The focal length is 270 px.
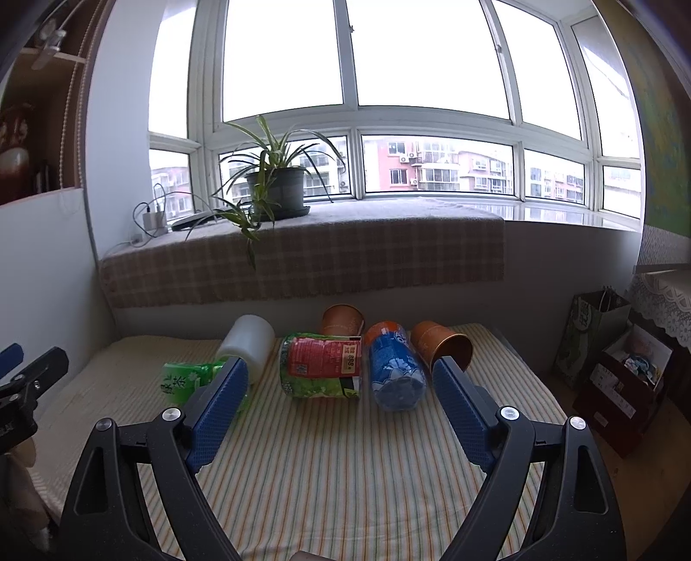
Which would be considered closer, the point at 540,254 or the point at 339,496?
the point at 339,496

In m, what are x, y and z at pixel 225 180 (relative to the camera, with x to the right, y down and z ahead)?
(-0.560, -0.517, 1.133)

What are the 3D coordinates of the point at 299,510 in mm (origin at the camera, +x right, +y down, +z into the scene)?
(-37, 206, 178)

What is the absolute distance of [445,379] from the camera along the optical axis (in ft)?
0.32

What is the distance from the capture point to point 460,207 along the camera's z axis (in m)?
0.57

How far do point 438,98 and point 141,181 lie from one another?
131.6 cm

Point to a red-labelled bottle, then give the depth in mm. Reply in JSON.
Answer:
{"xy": [322, 365], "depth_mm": 291}

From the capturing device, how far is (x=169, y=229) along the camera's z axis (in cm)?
71.8

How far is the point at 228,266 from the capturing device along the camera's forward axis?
469mm

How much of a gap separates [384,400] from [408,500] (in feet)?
0.40

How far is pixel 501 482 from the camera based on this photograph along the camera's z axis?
0.04m

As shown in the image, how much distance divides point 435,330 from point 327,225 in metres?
0.25

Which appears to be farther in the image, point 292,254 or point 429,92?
point 429,92

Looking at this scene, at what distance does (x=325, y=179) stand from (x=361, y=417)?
107.6cm

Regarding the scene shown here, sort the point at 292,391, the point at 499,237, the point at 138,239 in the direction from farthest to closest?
the point at 138,239, the point at 499,237, the point at 292,391

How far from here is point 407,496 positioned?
18.5 centimetres

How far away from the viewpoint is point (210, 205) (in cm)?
110.7

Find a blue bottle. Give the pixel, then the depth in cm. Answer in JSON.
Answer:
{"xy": [395, 373], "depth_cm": 27.5}

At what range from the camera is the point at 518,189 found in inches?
44.06
